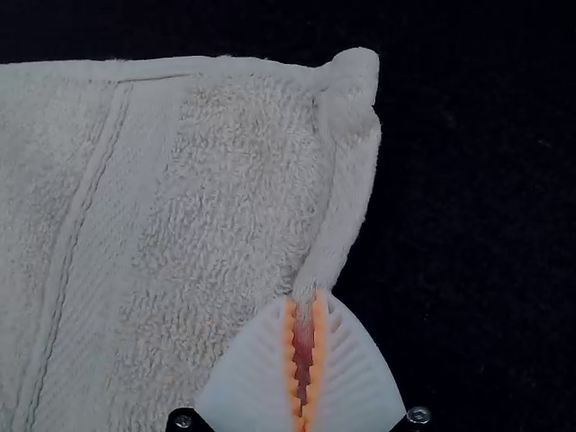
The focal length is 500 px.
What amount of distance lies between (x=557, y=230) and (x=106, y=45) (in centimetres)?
15.9

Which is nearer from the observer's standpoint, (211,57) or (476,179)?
(476,179)

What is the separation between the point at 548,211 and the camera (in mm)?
114

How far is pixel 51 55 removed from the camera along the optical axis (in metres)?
0.163

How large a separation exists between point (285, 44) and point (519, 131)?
0.075 meters

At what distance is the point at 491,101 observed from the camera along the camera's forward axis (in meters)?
0.127

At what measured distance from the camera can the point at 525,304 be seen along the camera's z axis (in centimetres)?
10.8

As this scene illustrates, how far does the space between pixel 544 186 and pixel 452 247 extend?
0.106ft

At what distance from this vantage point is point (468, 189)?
0.395ft

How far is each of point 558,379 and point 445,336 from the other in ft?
0.109

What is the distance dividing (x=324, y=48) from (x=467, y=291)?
0.082 m

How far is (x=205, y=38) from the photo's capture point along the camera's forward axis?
0.150 meters

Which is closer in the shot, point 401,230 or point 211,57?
point 401,230

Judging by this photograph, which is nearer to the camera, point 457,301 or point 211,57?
point 457,301

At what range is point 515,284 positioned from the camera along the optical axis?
0.110 metres

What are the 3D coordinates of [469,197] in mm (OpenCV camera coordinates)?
(44, -7, 120)

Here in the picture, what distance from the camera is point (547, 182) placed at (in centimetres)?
11.7

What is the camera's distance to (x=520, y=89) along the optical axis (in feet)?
0.418

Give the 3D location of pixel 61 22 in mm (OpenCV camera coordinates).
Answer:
(-98, -85, 170)

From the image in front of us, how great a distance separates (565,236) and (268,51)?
0.102 m

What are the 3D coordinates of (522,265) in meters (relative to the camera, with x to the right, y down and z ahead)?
(0.056, 0.010, 0.111)
